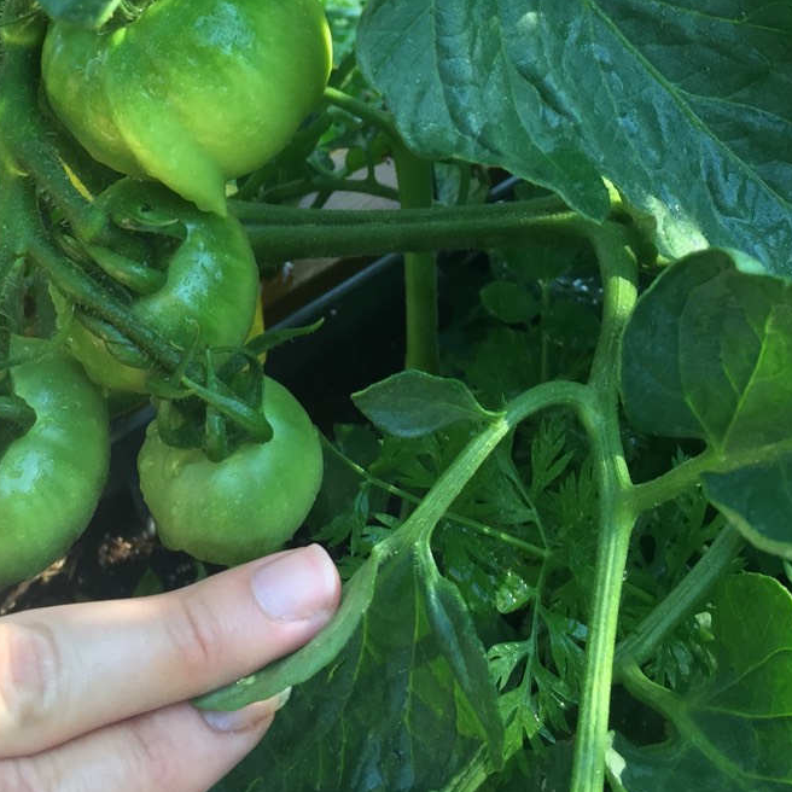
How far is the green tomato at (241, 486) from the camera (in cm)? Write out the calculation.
Endpoints: (148, 508), (321, 440)
Actual size ≈ 2.8 cm
Apparent size = sqrt((321 - 148)^2 + (508 - 440)^2) = 186 px
Focal length ≈ 1480 px
Distance = focal length * actual size / apparent size = 1480 * 2.8 / 186 = 22.3 cm
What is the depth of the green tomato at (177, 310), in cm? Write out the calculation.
Endpoints: (229, 215), (119, 392)
Actual size ≈ 3.0 cm
Apparent size = sqrt((229 - 119)^2 + (392 - 215)^2) = 208 px
Distance = focal length * actual size / apparent size = 1480 * 3.0 / 208 = 21.3 cm
